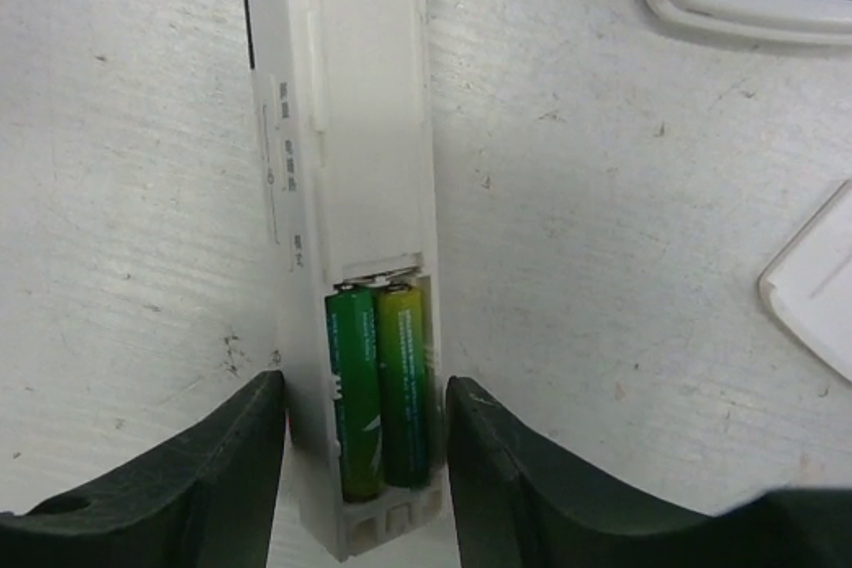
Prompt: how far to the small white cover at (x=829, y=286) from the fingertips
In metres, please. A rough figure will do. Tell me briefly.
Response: About 0.11 meters.

